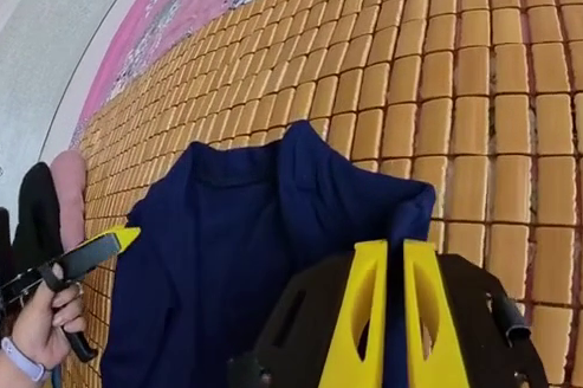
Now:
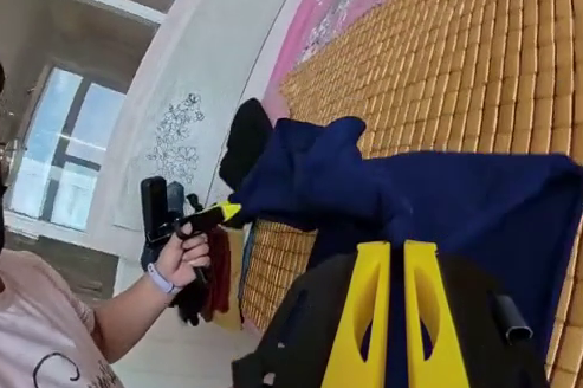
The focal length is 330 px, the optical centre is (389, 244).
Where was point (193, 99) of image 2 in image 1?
out of view
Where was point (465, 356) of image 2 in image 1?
on the gripper
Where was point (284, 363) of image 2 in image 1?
on the gripper
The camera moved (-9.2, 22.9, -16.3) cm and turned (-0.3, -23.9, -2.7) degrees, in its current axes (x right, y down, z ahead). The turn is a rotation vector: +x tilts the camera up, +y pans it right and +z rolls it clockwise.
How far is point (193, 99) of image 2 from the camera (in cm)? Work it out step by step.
In image 1: out of view, so can't triangulate
Depth by eye ≈ 109.1 cm
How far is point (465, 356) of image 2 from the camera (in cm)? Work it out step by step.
In image 1: it moves with the camera, so can't triangulate
Depth by eye ≈ 7.5 cm
